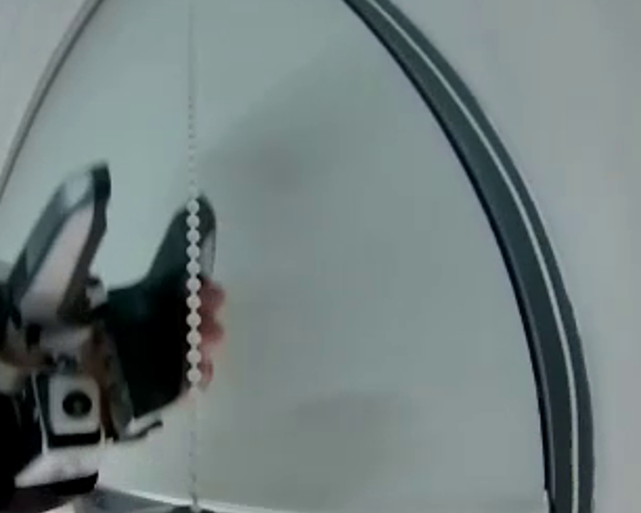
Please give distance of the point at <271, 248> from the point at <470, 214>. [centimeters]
~20.8 centimeters
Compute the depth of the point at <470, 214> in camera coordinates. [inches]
~11.7 inches
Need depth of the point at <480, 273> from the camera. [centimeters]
~28.5 centimeters
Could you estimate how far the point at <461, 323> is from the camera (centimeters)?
~28.3 centimeters
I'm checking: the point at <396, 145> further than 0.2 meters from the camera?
yes
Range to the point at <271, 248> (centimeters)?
~38.3 centimeters
